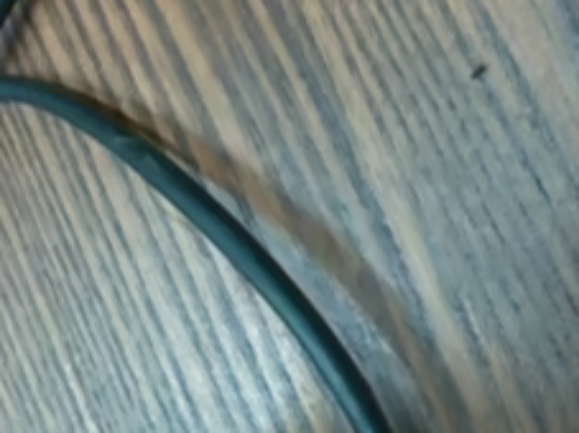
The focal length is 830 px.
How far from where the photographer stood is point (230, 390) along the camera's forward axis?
0.112 meters

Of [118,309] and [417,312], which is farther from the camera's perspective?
[118,309]

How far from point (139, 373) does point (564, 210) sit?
0.213ft

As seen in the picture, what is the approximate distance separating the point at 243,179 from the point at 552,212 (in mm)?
40

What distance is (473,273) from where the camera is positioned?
9.3cm

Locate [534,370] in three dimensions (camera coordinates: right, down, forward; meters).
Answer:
(0.027, 0.017, 0.090)

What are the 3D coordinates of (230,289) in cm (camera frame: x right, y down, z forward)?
(-0.8, 1.0, 11.1)

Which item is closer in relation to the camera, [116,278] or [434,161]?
[434,161]

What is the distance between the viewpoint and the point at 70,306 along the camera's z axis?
0.126 m

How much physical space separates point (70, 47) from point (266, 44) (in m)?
0.034

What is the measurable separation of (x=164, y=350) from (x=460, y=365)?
44 mm

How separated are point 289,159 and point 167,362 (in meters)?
0.035

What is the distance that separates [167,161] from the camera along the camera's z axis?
0.373 ft

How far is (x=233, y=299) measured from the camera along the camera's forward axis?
0.111m

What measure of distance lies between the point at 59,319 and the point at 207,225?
0.113ft

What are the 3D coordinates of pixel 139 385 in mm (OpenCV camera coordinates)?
(-22, 25, 120)

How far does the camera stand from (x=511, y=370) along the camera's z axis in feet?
0.300

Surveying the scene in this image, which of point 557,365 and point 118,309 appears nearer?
point 557,365

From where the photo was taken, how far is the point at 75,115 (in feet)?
0.396

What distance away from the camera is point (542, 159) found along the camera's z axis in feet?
0.293

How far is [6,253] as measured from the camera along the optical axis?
133 mm
